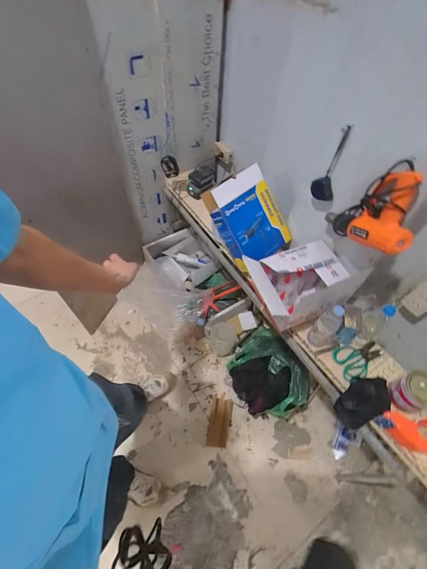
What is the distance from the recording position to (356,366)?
0.92 m

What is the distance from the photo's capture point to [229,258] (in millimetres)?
1208

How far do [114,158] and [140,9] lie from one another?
1.701 ft

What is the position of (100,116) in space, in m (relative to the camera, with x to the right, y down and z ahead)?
(-0.429, -0.638, 1.076)

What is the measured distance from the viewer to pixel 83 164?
1.20 meters

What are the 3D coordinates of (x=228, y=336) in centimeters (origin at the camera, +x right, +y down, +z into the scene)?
(7.0, 24.0, 130.0)

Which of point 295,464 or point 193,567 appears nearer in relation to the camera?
point 193,567

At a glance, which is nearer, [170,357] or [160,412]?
[160,412]

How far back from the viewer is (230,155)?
1.40 meters

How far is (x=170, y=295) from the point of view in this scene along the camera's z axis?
95.4 cm

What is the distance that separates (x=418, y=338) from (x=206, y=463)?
964 millimetres

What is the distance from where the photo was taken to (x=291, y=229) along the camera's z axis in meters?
1.16

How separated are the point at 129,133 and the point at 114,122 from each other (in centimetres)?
7.7

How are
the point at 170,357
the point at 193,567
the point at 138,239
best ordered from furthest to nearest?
the point at 138,239, the point at 170,357, the point at 193,567

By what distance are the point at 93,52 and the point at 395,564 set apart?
2.02 metres

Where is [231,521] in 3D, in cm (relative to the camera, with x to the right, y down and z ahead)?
(6.9, 90.0, 107.2)

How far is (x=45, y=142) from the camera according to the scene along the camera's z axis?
112.2cm

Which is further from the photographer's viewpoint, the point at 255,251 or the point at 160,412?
the point at 160,412

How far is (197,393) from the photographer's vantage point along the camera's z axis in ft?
4.37

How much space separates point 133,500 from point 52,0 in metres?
1.64

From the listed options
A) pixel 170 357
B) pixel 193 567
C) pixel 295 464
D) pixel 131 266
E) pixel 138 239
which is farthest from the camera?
pixel 138 239

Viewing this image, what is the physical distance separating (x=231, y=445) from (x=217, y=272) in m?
0.87

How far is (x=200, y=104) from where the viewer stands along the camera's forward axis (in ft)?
4.08
